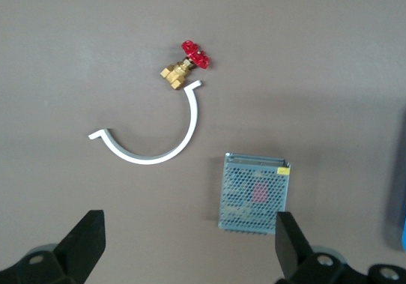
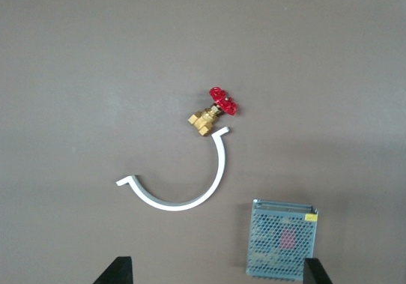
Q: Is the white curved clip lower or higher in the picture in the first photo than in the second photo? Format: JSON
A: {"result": "higher"}
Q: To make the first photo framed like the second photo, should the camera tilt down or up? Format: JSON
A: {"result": "up"}
